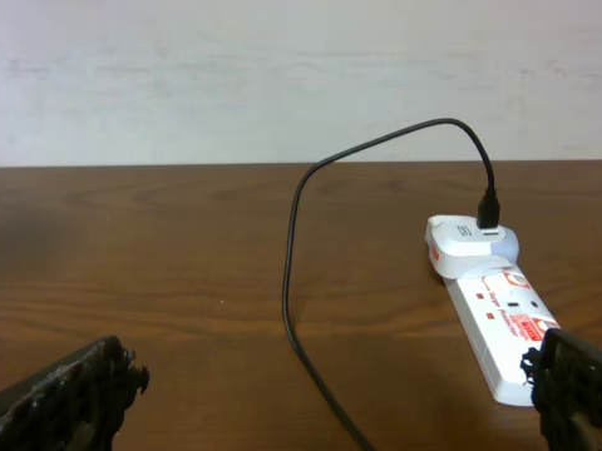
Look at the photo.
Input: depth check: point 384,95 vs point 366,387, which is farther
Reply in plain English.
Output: Of the two, point 384,95 and point 366,387, the farther is point 384,95.
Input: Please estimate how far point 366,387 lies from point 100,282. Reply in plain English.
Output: In the real scene, point 366,387 and point 100,282 are separated by 10.4 inches, point to point.
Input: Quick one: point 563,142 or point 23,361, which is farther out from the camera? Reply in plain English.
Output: Checking point 23,361 against point 563,142, the farther from the camera turns out to be point 563,142.
